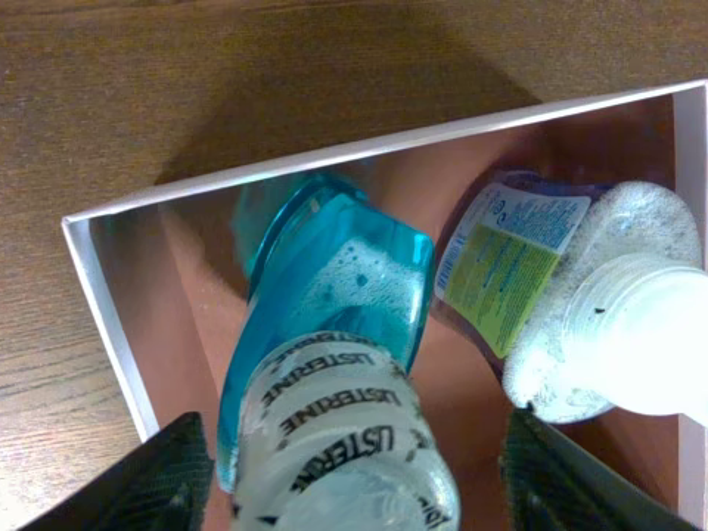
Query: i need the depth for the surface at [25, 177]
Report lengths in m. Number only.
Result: 0.208
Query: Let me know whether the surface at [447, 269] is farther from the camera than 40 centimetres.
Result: No.
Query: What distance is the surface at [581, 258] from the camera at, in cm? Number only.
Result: 14.1
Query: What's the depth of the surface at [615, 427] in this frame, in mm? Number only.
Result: 221
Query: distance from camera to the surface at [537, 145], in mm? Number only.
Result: 232
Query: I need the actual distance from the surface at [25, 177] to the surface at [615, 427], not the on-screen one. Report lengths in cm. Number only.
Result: 28.9
